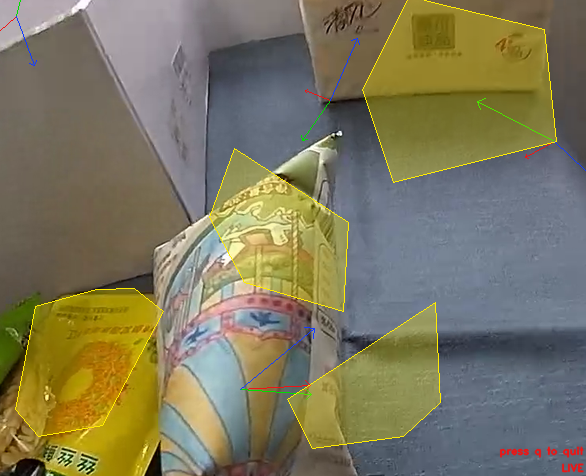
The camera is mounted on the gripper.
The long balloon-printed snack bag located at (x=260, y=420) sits 8.3 cm from the camera.
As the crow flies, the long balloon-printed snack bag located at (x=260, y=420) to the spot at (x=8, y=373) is 11.7 cm.
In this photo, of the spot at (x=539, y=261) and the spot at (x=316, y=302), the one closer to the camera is the spot at (x=316, y=302).
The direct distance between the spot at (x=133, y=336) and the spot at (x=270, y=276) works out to 9.7 cm.
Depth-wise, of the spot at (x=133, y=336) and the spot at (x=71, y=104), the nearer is the spot at (x=71, y=104).
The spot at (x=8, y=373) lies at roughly 14.8 cm from the camera.
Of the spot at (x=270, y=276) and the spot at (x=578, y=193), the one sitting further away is the spot at (x=578, y=193).
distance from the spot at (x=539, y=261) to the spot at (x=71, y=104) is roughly 18.0 cm
